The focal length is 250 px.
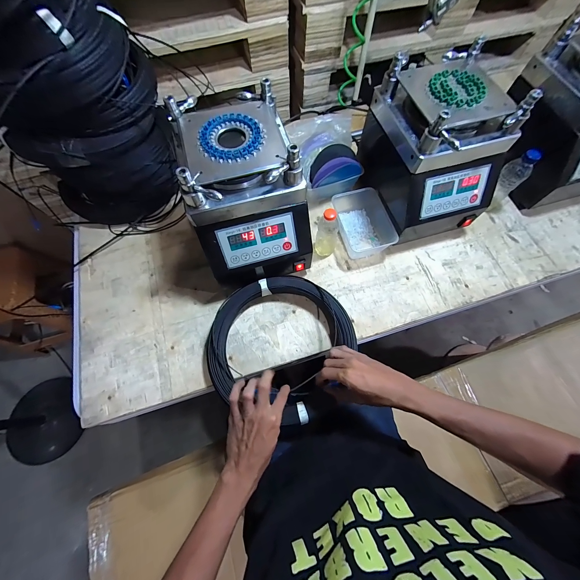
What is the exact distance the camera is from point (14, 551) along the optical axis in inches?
43.63

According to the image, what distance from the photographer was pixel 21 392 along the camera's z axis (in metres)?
1.338

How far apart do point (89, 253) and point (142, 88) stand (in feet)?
1.356

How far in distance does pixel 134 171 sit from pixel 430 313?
78.2 cm

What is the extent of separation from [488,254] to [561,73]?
399mm

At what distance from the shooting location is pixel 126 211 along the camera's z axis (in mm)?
669

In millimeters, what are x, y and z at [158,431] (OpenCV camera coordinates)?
(-660, 711, 1262)

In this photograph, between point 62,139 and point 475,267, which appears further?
point 475,267

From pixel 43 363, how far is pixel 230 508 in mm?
1569

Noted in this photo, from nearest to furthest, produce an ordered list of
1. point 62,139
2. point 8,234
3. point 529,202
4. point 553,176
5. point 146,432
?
point 62,139
point 553,176
point 529,202
point 8,234
point 146,432

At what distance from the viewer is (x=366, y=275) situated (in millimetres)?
639

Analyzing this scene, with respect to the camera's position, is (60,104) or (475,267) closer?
(60,104)

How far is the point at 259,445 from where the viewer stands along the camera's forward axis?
0.386 metres

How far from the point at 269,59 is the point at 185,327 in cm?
84.5

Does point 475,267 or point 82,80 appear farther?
point 475,267

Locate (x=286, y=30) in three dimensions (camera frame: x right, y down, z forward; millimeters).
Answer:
(-10, -752, 728)

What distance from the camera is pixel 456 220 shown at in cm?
62.6

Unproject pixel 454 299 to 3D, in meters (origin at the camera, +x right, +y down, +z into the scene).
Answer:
(0.405, 0.023, 0.618)

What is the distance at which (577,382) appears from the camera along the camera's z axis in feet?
2.200

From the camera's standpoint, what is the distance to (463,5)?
0.791 m

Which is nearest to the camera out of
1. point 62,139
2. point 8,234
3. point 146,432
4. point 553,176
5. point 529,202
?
point 62,139

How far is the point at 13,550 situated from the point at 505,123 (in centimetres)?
225.8

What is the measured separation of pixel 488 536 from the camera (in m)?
0.224
